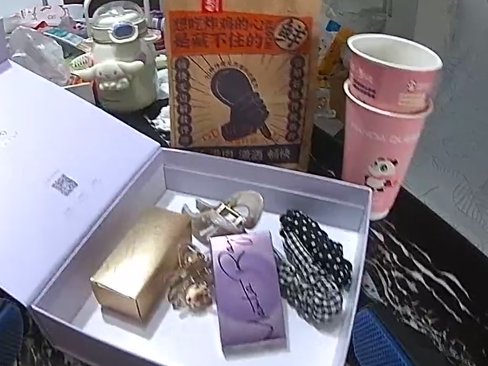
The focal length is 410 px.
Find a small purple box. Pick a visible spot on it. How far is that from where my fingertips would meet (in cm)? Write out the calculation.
Where the fingertips would meet: at (183, 291), depth ≈ 13.1 cm
Small purple box: at (250, 306), depth ≈ 29.7 cm
Forward = object depth − fingertip depth = 29.7 − 13.1 = 16.6 cm
Right of the fingertips ≈ 5.0 cm
Down from the fingertips ≈ 5.7 cm
Straight-line distance = √(forward² + right² + down²) = √(16.6² + 5.0² + 5.7²) = 18.2 cm
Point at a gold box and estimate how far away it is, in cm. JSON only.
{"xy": [128, 285], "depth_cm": 30.8}
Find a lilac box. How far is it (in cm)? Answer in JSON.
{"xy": [30, 181], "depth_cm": 34.2}
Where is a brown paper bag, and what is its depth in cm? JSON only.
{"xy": [239, 32], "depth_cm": 35.7}
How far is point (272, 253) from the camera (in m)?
0.314
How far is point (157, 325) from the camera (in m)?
0.319
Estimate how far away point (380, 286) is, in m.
0.329
